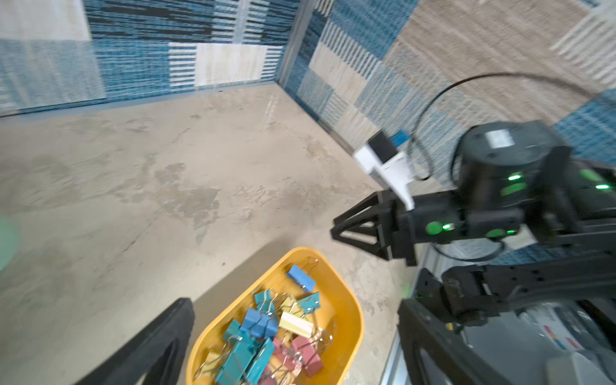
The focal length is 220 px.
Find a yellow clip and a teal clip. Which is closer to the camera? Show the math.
Yellow clip: at (292, 322), depth: about 31.2 cm
Teal clip: at (257, 366), depth: about 28.0 cm
Comparison: 28.0 < 31.2
Closer: teal clip
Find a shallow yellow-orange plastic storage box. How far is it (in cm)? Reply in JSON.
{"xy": [338, 314], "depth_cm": 37.8}
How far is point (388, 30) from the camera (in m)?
0.57
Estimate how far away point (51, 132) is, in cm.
36.8
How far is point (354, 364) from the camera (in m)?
0.36
